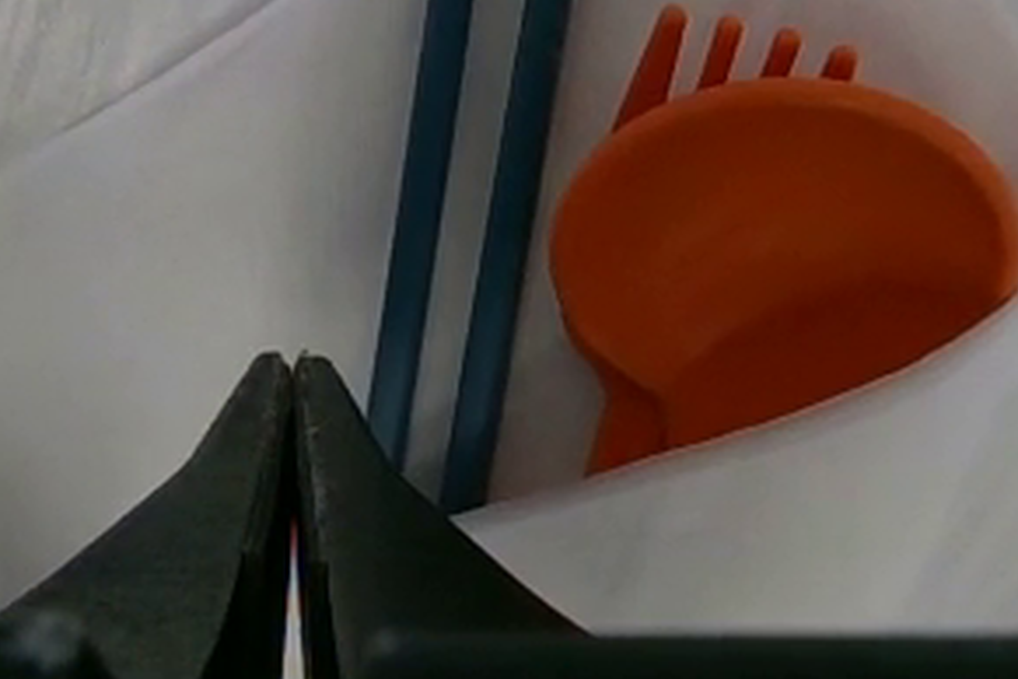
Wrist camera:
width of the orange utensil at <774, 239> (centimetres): 4
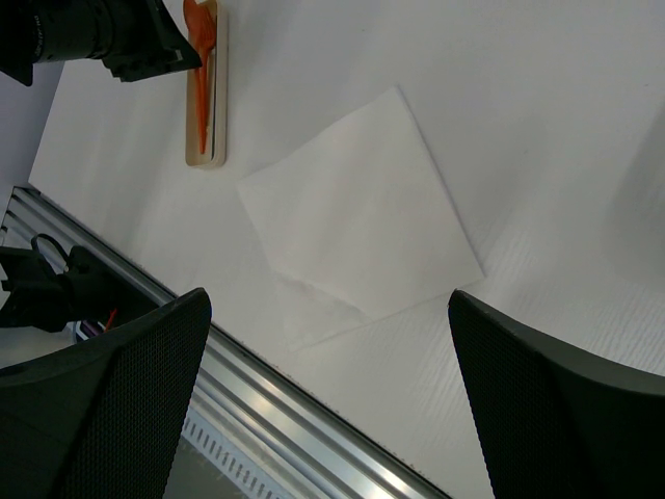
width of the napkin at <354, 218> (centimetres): 20
